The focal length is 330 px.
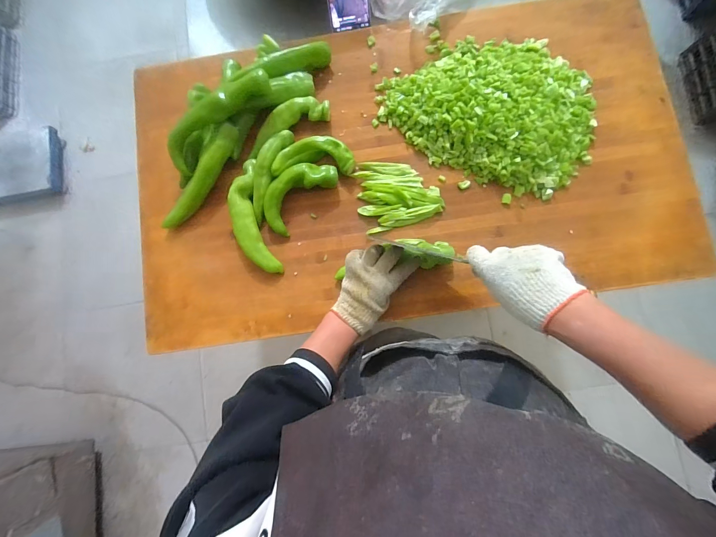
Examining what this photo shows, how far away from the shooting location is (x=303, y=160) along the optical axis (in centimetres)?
56.5

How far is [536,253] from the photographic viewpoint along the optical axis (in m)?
0.379

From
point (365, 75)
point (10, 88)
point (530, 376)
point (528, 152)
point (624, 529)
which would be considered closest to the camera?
point (624, 529)

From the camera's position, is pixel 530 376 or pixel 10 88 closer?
pixel 530 376

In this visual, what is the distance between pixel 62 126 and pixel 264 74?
5.393 feet

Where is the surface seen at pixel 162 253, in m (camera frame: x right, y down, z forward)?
(-0.350, -0.027, 0.586)

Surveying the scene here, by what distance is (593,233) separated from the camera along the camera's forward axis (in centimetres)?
55.6

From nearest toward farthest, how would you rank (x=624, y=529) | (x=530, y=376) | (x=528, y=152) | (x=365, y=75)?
1. (x=624, y=529)
2. (x=530, y=376)
3. (x=528, y=152)
4. (x=365, y=75)

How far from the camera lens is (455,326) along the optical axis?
3.506 feet

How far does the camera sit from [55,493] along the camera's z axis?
111.3 cm

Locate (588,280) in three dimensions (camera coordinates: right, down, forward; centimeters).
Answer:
(38.2, 2.0, 54.1)

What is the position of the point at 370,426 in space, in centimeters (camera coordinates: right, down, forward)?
(0.9, 11.7, 24.3)

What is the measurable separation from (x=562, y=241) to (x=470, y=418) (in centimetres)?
45.0

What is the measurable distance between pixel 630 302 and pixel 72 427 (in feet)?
7.986

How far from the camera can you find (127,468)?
1.329 meters

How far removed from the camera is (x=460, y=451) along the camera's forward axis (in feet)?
0.679

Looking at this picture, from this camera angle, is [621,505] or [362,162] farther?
[362,162]

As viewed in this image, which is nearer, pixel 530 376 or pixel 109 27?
pixel 530 376

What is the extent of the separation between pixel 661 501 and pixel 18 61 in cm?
259.5

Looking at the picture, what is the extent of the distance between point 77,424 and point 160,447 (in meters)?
0.387

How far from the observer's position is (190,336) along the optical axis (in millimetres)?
570

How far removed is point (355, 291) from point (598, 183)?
1.505 feet

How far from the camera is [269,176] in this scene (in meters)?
0.555
